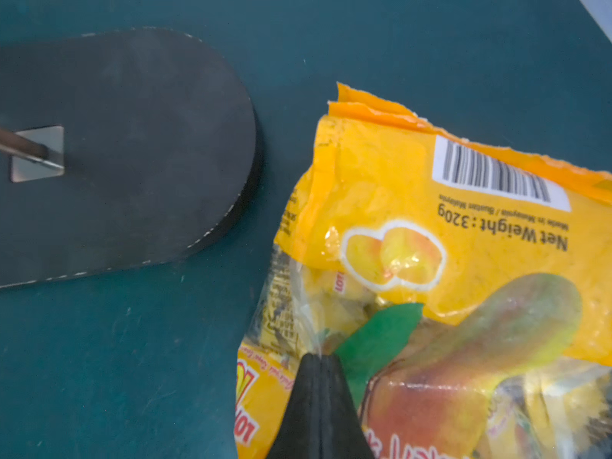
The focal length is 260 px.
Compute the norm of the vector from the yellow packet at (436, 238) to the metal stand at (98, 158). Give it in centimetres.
16.1 centimetres

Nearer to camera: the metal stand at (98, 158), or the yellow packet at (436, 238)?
the yellow packet

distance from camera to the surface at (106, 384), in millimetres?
141 millimetres

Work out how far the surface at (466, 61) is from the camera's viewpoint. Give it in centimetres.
16.1 centimetres

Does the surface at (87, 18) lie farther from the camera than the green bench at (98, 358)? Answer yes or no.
yes

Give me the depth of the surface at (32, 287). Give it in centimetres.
14.7 centimetres

